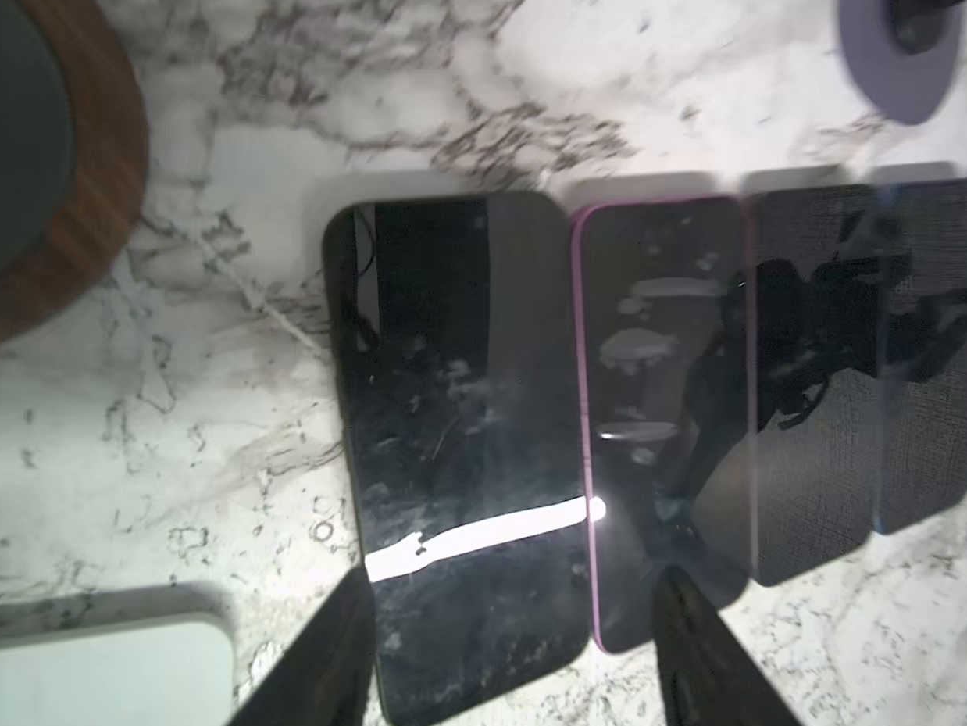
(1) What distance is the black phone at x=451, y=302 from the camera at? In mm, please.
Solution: approximately 149 millimetres
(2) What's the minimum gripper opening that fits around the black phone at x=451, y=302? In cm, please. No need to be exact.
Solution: approximately 7 centimetres
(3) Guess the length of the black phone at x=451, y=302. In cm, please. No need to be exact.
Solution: approximately 15 centimetres
